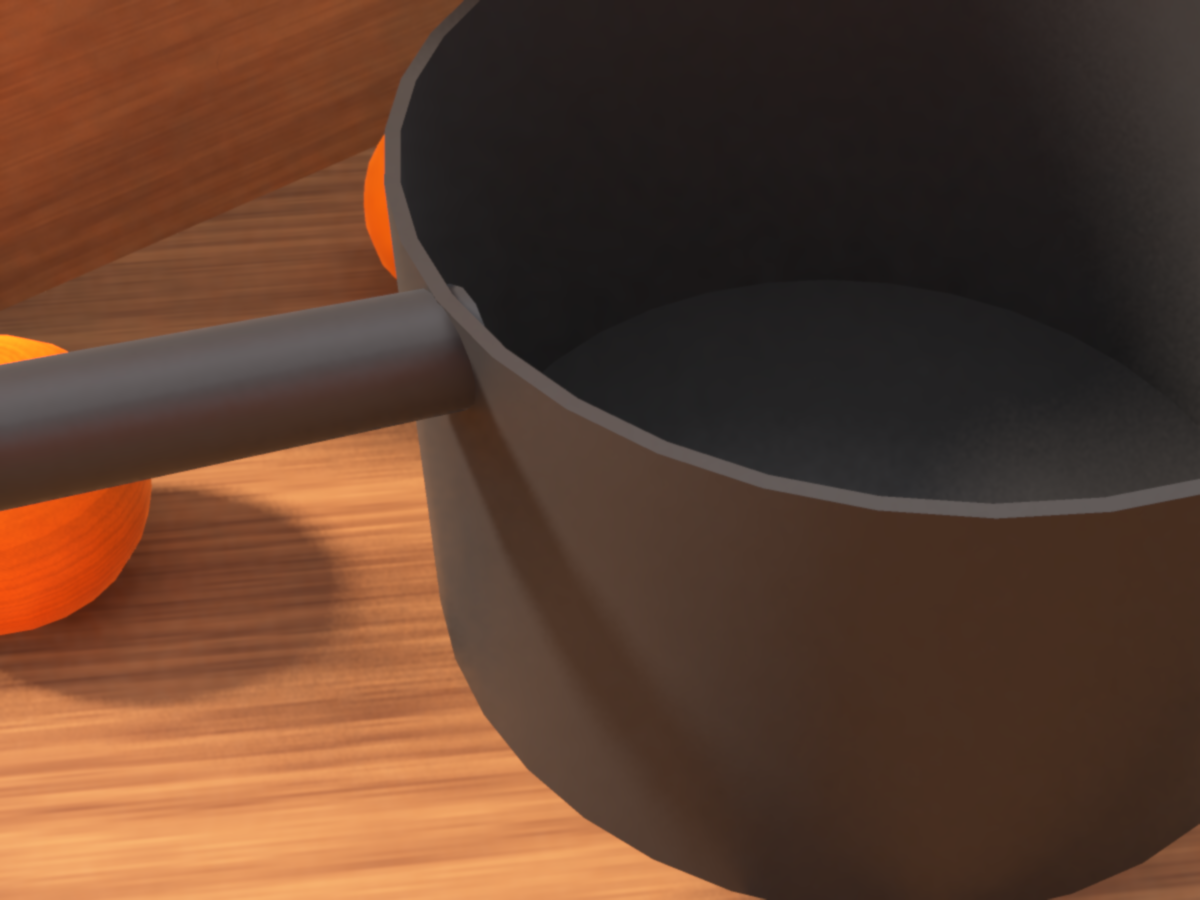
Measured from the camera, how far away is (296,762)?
37.9cm

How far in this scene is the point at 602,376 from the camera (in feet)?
1.506

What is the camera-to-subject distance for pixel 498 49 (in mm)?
389

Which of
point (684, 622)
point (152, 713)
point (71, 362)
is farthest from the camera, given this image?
point (152, 713)

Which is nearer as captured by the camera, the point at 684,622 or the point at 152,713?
the point at 684,622

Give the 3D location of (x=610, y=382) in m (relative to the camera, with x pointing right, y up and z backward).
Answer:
(0.003, 0.017, -0.457)

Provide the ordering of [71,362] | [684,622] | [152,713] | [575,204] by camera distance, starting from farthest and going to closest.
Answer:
[575,204] > [152,713] > [684,622] > [71,362]

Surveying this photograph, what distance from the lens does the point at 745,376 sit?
0.459m

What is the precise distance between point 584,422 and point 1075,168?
204 millimetres

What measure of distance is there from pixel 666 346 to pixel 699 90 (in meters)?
0.067

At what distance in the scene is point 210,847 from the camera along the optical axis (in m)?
0.364

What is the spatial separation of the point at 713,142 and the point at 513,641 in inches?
6.22

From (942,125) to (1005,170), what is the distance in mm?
19

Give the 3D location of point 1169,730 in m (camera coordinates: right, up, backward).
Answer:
(0.101, -0.050, -0.324)

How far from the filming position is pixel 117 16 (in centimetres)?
45.8

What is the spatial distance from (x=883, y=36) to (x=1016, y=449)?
10.4 centimetres

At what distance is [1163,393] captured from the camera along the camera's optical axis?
0.454 m

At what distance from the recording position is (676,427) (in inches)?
17.54

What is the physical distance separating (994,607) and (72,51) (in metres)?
0.285

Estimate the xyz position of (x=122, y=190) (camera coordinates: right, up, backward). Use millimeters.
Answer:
(-128, 69, -488)

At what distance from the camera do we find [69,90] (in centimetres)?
46.1

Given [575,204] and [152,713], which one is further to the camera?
[575,204]
